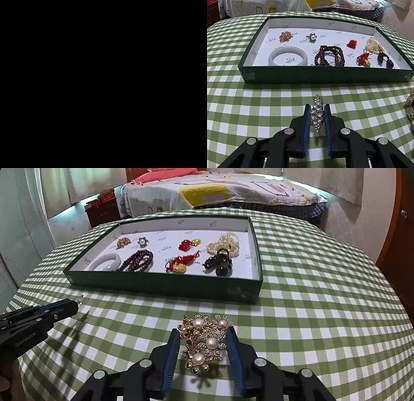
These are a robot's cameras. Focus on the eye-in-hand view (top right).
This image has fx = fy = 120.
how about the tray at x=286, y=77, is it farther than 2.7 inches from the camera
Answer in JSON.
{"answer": true}
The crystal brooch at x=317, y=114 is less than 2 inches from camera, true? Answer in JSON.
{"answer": false}
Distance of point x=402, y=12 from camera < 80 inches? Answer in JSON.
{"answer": true}
